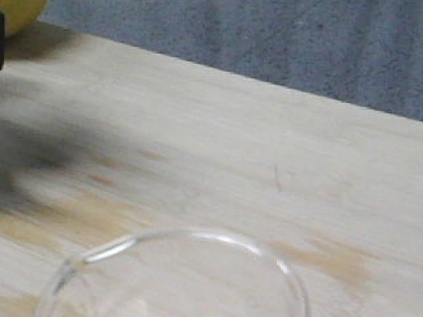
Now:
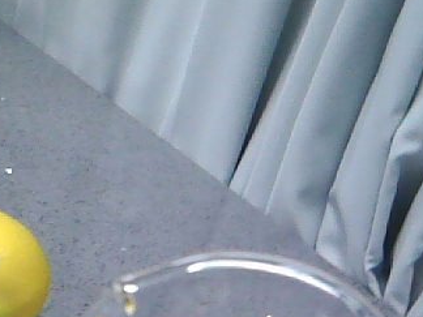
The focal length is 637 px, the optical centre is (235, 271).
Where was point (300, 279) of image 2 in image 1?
moved
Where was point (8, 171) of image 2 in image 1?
out of view
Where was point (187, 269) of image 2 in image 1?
moved
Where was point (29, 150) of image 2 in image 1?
out of view
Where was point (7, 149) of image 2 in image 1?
out of view
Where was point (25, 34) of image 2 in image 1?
out of view
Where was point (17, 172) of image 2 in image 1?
out of view
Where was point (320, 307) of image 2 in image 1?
moved
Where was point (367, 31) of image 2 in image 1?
out of view
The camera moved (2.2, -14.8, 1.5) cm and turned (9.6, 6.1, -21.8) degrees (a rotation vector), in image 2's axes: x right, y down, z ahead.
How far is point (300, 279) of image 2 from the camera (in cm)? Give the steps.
In image 1: it moved, so can't triangulate
Depth: about 10.6 cm
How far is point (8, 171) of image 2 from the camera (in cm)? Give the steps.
In image 1: out of view, so can't triangulate
Depth: about 53.7 cm
